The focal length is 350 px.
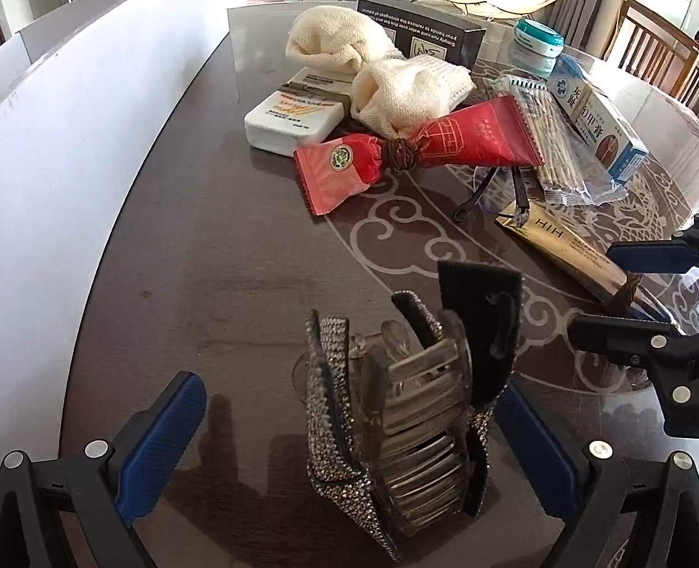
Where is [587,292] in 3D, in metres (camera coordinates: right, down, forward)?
(0.121, 0.005, 0.147)

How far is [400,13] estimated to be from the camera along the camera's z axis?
0.202 m

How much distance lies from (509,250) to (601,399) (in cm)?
8.6

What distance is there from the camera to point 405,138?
0.152 metres

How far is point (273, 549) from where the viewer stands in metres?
0.091

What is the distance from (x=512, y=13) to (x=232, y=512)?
2.028 metres

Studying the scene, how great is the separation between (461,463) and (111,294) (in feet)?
0.514

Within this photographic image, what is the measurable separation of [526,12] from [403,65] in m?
1.870

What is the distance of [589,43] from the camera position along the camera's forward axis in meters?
1.499

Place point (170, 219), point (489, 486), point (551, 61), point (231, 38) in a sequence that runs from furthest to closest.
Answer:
point (551, 61)
point (231, 38)
point (170, 219)
point (489, 486)

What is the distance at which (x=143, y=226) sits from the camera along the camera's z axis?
0.154m

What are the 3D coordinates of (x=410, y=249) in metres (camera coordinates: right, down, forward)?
(0.027, -0.015, 0.154)

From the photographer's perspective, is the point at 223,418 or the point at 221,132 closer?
the point at 223,418

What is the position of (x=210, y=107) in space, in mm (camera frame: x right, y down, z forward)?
(-99, -124, 208)

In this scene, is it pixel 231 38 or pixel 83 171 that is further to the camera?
pixel 231 38

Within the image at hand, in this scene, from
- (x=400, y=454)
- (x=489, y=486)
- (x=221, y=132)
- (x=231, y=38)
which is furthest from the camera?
(x=231, y=38)

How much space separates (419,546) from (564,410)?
0.079 meters

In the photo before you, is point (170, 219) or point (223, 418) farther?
point (170, 219)

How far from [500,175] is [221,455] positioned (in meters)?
0.195

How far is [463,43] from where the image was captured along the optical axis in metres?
0.192

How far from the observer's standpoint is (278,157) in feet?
0.595

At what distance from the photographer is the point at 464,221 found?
0.163m

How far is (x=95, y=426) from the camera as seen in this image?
0.105 meters
